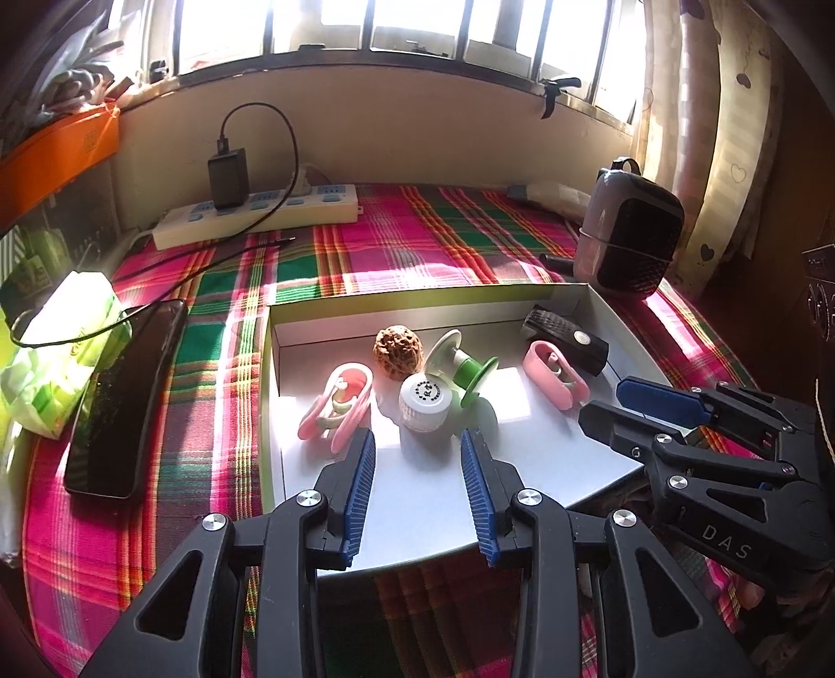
### Which edge of the photo, right or left, is the pink clip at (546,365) farther from?
Left

### Rotate the picture 90 degrees clockwise: which edge, bottom or top, is the pink clip now closer to?
Bottom

